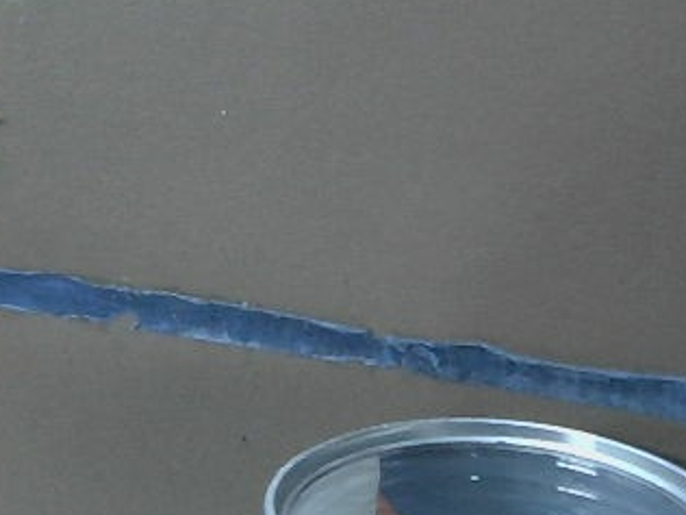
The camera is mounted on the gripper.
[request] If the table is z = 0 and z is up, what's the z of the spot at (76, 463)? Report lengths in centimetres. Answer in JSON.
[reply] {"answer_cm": 0.0}
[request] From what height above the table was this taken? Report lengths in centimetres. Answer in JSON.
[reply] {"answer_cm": 19.2}
